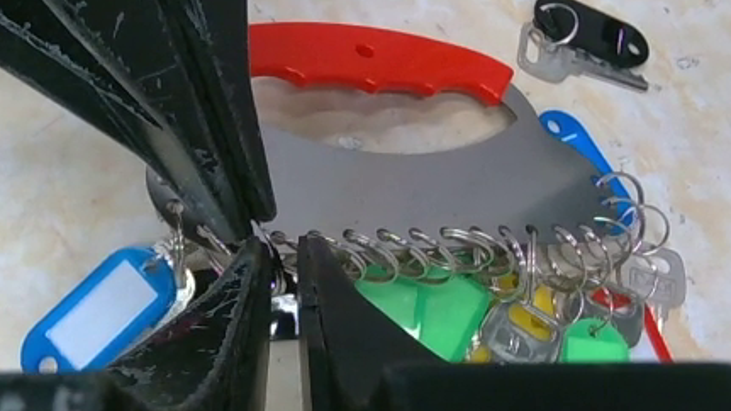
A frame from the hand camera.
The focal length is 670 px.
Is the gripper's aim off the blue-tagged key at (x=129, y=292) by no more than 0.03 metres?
no

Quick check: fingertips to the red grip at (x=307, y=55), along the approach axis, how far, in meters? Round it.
0.09

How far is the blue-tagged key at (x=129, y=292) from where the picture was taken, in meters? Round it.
0.19

